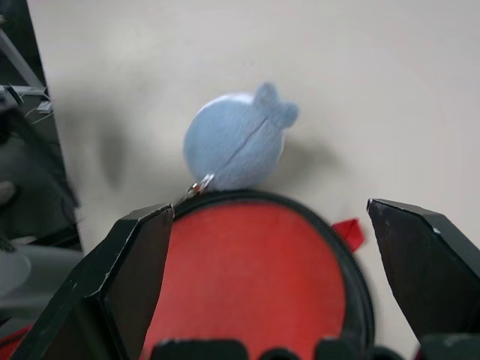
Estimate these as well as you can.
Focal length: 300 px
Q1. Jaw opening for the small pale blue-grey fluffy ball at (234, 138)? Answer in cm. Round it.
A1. Just about 7 centimetres.

